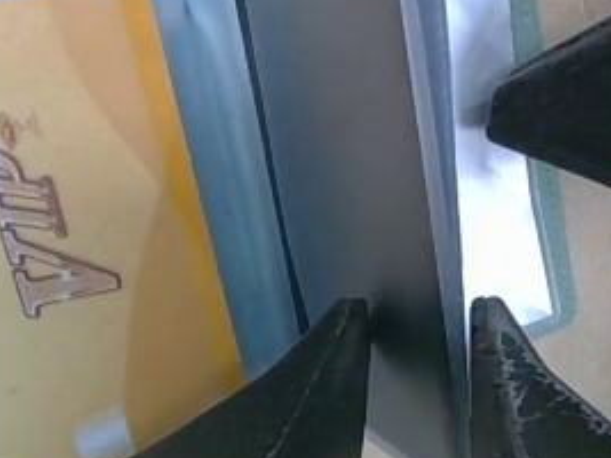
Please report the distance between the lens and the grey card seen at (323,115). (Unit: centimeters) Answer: 14.7
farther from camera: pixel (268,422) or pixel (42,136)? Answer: pixel (42,136)
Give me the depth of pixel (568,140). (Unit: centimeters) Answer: 16.6
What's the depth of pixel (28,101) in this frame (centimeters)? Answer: 15.2
